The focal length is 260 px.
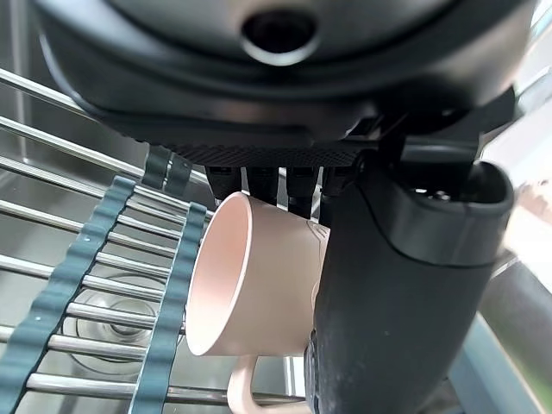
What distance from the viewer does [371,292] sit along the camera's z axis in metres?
0.061

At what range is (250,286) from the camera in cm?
9.6

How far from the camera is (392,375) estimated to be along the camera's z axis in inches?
2.65

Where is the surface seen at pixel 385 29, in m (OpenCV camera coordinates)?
(0.015, -0.029, 0.040)

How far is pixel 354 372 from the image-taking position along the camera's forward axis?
7.1 cm

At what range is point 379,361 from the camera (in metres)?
0.066

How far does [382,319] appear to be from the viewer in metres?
0.062

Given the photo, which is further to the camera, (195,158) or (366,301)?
(195,158)

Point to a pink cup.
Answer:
(250,285)

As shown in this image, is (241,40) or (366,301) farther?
(366,301)

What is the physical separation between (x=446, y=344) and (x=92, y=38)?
92mm

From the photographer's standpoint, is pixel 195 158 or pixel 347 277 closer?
pixel 347 277

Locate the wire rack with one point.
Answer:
(78, 285)

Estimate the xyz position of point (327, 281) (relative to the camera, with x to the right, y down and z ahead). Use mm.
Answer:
(11, 18, 72)

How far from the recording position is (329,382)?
78 millimetres

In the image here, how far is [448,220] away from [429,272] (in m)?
0.012

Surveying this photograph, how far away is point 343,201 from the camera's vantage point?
0.064 meters

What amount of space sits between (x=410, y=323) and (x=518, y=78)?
298mm

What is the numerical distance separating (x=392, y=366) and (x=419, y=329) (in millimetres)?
14
